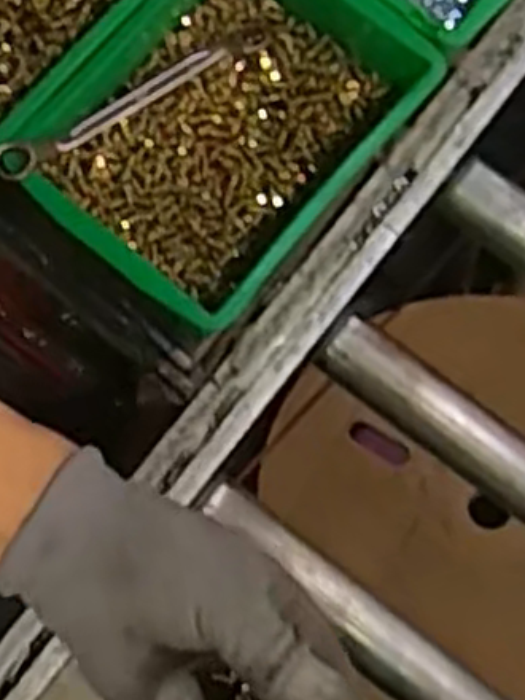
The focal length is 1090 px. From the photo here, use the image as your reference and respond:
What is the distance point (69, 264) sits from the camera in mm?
716

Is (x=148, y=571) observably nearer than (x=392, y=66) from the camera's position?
Yes

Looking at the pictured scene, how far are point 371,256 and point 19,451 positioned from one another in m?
0.403

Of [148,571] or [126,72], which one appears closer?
[148,571]

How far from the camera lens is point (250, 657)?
0.393 metres

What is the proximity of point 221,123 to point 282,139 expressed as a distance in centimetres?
4.3

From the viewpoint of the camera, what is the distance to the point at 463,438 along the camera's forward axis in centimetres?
77.0

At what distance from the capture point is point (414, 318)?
1034 mm

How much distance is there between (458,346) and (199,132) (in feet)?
1.299

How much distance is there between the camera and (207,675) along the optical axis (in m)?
0.425

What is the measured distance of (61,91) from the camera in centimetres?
67.5

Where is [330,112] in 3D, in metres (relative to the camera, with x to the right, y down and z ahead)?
(0.046, -0.164, 0.754)

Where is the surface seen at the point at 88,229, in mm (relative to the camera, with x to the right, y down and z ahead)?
(-108, -74, 663)

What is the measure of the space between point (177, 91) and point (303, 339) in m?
0.191

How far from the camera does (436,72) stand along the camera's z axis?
712 millimetres

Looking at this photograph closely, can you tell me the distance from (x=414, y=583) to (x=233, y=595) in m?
0.579

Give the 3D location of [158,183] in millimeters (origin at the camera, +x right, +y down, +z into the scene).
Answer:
(-70, -112, 726)

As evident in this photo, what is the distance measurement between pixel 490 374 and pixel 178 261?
42.4cm

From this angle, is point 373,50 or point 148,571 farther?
point 373,50

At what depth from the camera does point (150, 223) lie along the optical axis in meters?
0.718

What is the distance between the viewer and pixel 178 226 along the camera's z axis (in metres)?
0.721
